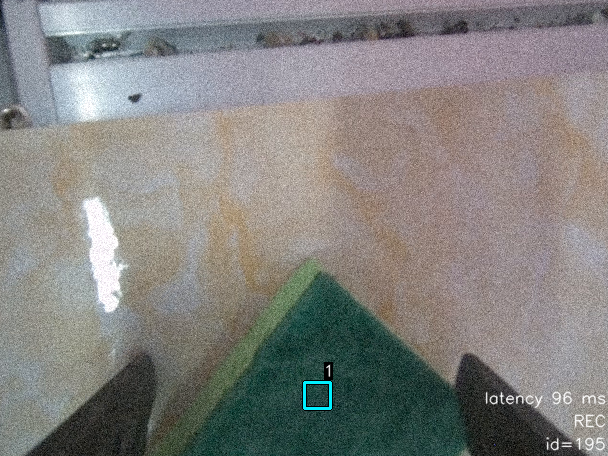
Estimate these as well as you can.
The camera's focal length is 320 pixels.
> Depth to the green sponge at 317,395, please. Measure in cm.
8.3 centimetres.
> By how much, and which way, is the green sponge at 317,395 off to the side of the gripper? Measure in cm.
Right: 0.5 centimetres.
